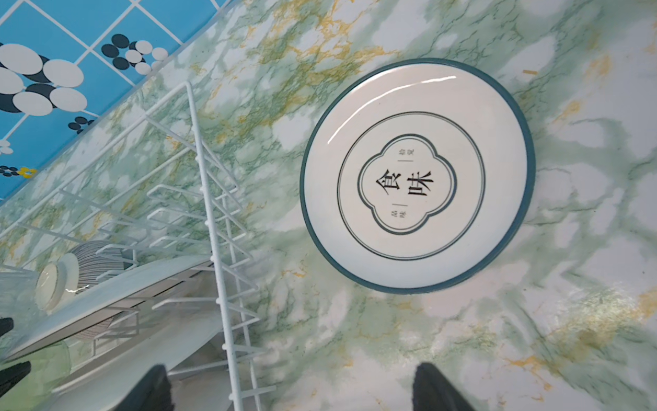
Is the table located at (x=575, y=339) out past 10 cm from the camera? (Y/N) Y
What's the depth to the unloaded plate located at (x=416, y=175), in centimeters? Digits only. 29
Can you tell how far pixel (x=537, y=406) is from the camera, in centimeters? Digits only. 23
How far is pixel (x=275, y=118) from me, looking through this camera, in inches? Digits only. 15
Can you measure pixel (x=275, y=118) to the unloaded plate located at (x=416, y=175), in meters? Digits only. 0.17
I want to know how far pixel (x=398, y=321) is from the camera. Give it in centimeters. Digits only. 28
